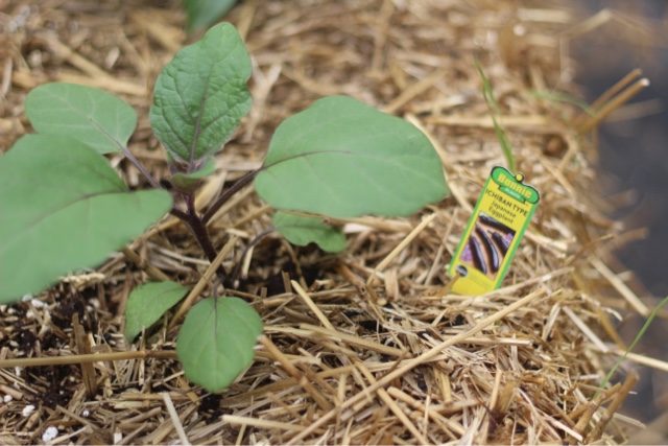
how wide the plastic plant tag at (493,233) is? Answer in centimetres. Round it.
4 centimetres.
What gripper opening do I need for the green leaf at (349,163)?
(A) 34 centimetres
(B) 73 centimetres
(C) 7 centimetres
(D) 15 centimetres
C
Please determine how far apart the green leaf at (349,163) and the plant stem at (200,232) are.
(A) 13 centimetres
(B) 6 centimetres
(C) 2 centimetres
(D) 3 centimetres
A
